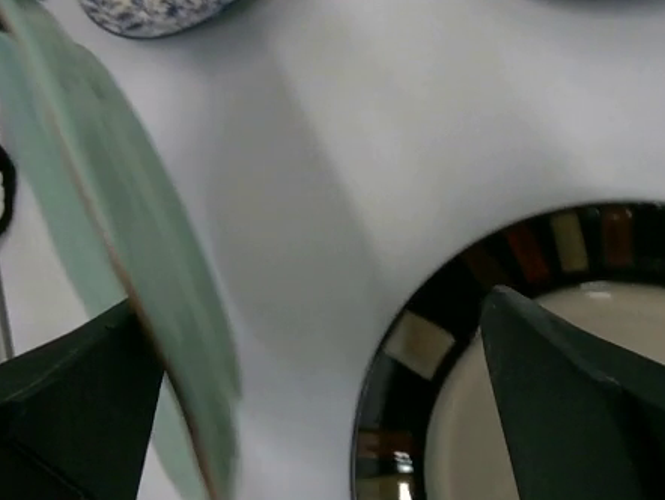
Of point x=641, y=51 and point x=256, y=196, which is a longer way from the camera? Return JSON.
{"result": "point x=256, y=196"}
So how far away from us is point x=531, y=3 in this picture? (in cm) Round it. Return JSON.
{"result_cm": 30}
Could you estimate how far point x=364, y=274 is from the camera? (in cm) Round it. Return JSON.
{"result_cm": 31}
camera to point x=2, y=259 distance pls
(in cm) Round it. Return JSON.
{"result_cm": 44}
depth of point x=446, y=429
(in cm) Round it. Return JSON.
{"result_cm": 27}
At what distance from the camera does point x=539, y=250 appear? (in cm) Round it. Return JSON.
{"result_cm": 26}
